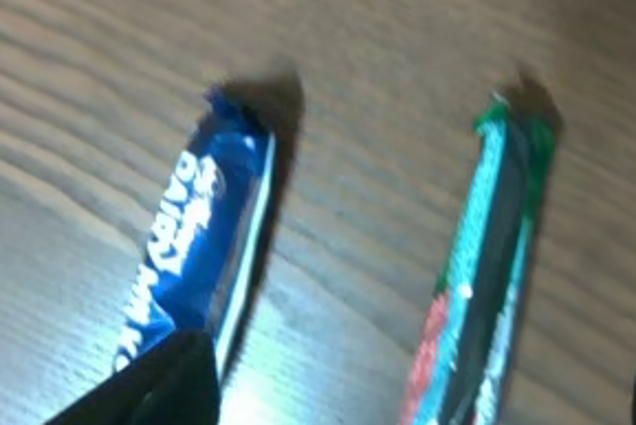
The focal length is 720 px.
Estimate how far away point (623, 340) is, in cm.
26.6
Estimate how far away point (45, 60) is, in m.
0.275
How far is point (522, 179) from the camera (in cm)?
24.3
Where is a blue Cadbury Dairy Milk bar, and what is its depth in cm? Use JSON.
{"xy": [196, 269], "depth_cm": 24.6}
